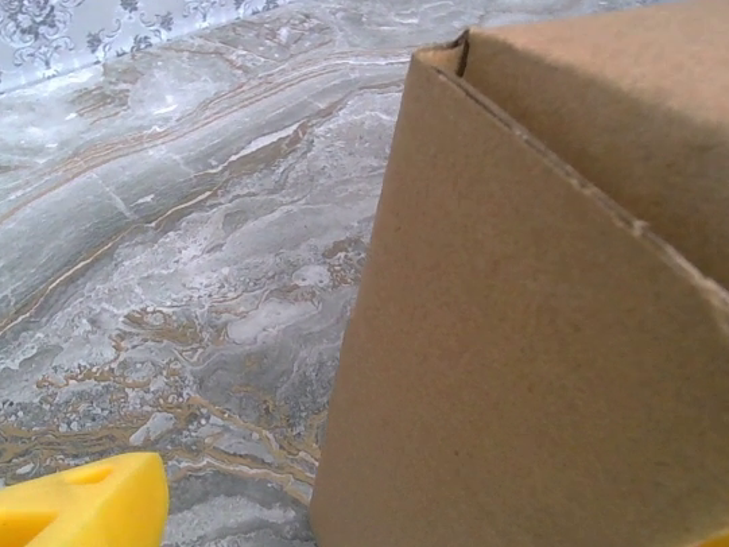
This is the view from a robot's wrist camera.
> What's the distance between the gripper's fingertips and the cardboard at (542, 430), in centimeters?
4.3 centimeters
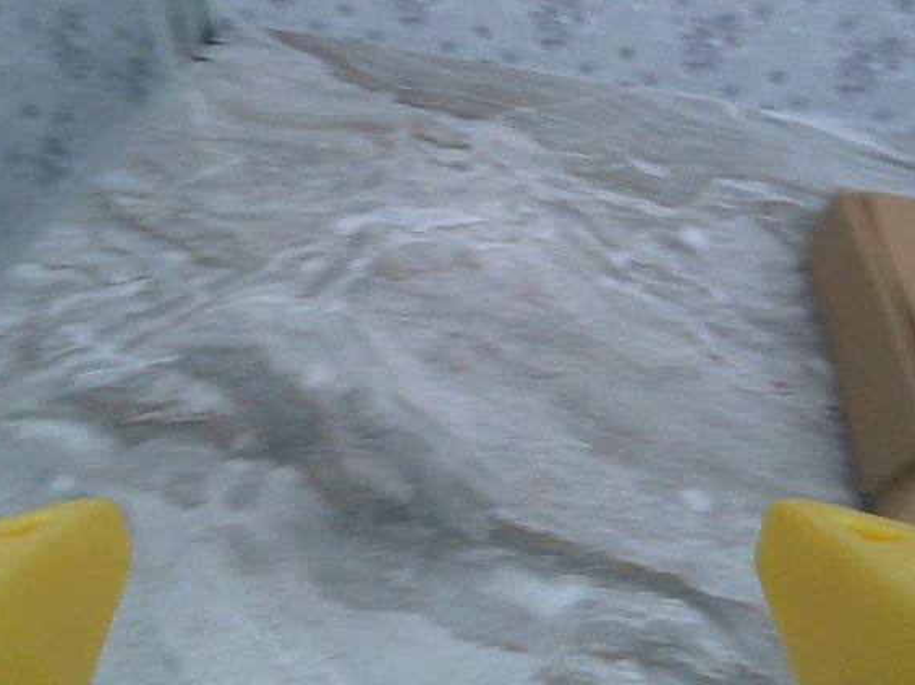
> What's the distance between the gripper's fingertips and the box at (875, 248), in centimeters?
30.6 centimeters
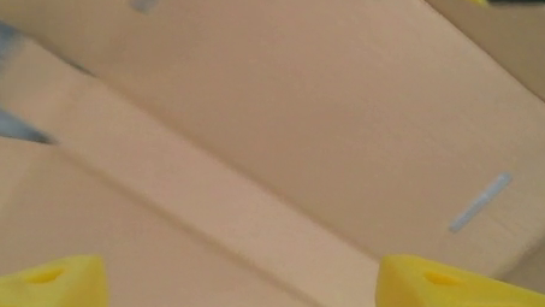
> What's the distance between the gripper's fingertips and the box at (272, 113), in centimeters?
23.0 centimeters
